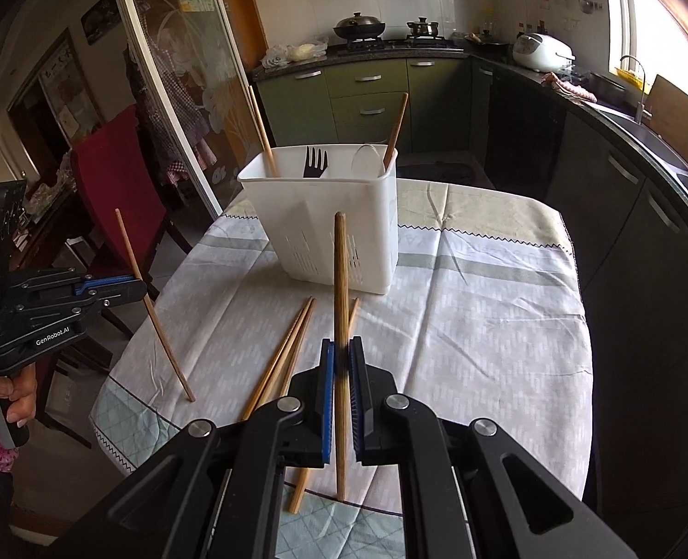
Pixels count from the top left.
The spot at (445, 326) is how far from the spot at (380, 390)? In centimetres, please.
Approximately 22 cm
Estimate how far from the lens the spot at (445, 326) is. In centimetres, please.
Approximately 29 cm
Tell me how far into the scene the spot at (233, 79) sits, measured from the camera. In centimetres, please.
Approximately 111 cm
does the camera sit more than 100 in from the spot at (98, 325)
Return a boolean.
False
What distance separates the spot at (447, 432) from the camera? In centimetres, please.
Approximately 7 cm
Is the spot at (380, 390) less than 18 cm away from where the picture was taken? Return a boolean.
True
